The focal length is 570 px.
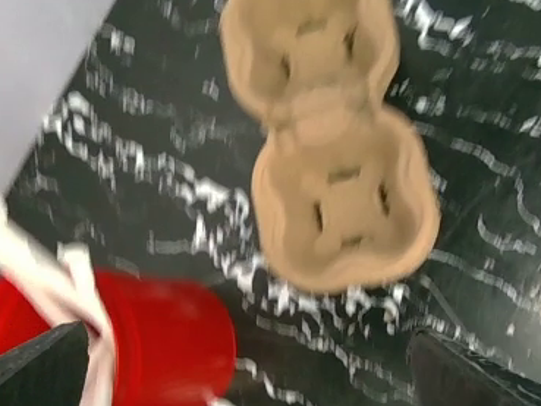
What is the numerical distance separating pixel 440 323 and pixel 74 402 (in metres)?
0.292

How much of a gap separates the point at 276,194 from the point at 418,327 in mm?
132

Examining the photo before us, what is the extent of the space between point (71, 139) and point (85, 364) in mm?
391

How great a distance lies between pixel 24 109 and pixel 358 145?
29.9 centimetres

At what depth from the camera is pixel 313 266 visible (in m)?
0.358

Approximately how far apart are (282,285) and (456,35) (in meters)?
0.212

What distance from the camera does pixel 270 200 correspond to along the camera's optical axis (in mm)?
361

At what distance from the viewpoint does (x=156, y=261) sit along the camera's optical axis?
45.5 centimetres

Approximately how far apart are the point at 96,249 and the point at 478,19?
0.339 m

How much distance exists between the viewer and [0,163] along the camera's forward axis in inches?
19.73

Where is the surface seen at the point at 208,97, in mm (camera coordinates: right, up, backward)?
(-49, 83, -466)

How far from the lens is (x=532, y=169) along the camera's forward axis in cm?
37.7

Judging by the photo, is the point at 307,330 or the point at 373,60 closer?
the point at 373,60

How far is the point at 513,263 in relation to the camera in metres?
0.369

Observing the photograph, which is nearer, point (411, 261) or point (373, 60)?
point (411, 261)

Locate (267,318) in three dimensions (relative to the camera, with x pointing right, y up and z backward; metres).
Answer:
(-0.002, -0.086, -0.416)

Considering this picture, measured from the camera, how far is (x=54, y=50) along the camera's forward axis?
0.491 metres

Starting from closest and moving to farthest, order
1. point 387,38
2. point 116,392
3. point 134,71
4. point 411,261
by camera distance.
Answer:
1. point 116,392
2. point 411,261
3. point 387,38
4. point 134,71

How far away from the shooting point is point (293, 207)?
1.225 feet

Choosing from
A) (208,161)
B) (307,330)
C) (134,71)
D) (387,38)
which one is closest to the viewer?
(387,38)

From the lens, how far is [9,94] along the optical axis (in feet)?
1.557

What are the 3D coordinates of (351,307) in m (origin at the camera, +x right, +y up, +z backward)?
(0.056, -0.073, -0.398)

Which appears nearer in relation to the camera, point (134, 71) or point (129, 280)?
point (129, 280)
